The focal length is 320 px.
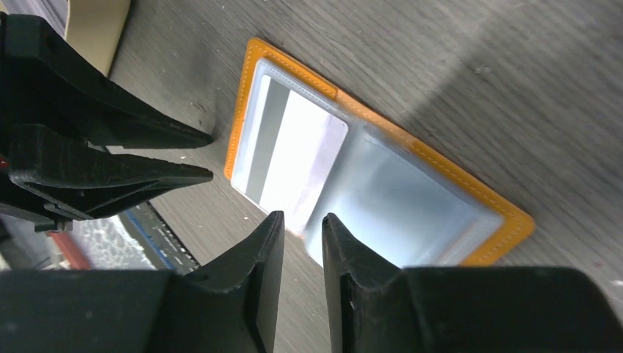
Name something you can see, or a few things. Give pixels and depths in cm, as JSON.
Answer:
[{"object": "card holder", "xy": [434, 158], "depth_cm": 13.7}]

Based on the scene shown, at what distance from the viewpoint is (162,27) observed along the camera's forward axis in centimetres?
21.6

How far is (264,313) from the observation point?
3.26 inches

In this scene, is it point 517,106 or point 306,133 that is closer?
point 517,106

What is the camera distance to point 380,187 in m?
0.150

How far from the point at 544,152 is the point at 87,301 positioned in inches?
5.42

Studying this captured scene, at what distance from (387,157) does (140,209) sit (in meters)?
0.336

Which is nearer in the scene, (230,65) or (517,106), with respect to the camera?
(517,106)

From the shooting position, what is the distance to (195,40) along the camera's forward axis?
0.201m

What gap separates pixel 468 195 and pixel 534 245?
0.108 feet

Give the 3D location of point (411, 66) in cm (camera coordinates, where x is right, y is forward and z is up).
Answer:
(4.2, 13.0, 4.7)

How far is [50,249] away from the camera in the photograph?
80.7 centimetres

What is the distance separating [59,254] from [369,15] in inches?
37.37

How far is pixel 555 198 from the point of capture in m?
0.118

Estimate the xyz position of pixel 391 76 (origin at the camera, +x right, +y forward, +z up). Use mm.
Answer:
(36, 136, 45)

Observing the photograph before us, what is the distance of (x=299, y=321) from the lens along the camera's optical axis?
26.6cm

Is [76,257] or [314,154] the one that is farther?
[76,257]

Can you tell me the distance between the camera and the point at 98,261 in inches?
24.61
